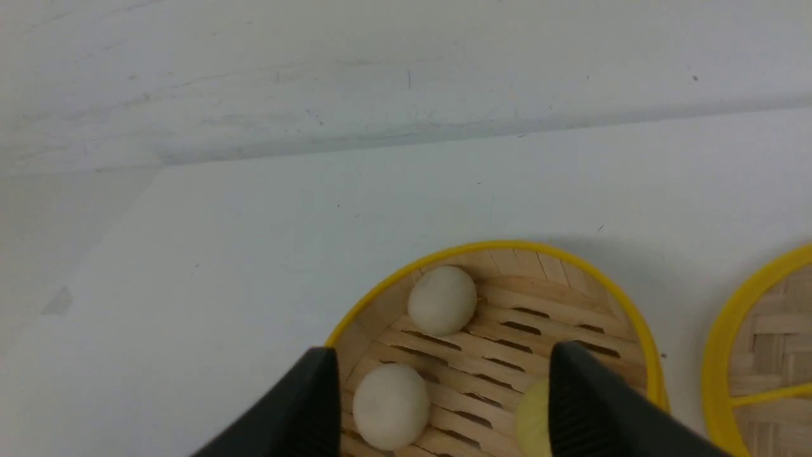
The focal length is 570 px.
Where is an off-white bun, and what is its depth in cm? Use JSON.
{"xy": [390, 402], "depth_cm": 36.0}
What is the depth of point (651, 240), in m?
0.450
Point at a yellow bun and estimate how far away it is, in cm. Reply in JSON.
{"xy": [531, 411], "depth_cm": 32.2}
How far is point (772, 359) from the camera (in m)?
0.333
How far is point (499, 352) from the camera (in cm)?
39.8
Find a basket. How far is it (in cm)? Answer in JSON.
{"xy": [548, 302], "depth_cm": 41.0}
